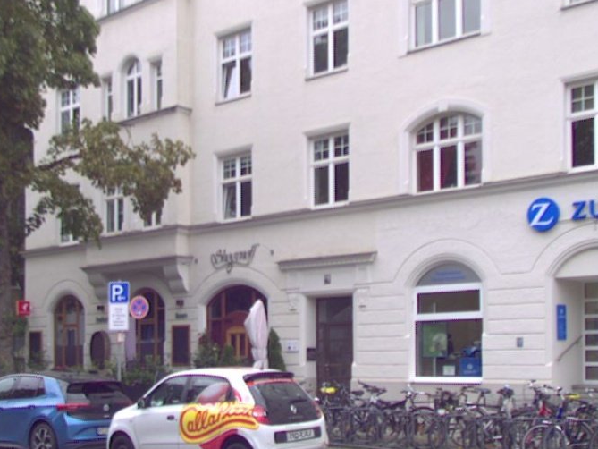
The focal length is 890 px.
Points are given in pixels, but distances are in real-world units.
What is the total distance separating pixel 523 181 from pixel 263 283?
305 inches

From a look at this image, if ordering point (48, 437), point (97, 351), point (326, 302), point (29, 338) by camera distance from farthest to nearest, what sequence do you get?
point (29, 338), point (97, 351), point (326, 302), point (48, 437)

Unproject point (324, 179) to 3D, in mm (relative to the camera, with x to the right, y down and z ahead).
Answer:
(696, -1208, 26067)

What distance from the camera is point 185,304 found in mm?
26573

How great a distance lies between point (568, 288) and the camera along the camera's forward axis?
2047 centimetres

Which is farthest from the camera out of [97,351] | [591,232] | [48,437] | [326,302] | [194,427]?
[97,351]

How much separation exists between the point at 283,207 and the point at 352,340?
167 inches

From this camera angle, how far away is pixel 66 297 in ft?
99.2

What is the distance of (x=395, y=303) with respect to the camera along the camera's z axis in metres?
22.2

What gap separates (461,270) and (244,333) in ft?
22.8

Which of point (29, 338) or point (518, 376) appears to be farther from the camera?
point (29, 338)

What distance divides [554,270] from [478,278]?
6.03 ft

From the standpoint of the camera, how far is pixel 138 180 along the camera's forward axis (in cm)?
2092

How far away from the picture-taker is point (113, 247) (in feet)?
92.5

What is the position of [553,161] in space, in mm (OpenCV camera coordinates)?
(5507, -1267, 20212)

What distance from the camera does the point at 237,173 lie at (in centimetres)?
2621

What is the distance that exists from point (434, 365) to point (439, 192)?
4.05m

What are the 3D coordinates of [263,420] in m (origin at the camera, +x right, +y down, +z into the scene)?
(-0.48, 2.56, 11.80)

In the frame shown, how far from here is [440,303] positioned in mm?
24920

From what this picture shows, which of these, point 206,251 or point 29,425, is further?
point 206,251

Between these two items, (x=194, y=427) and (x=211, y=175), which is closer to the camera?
(x=194, y=427)

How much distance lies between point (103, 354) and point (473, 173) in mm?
13361

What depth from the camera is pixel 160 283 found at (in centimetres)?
2746
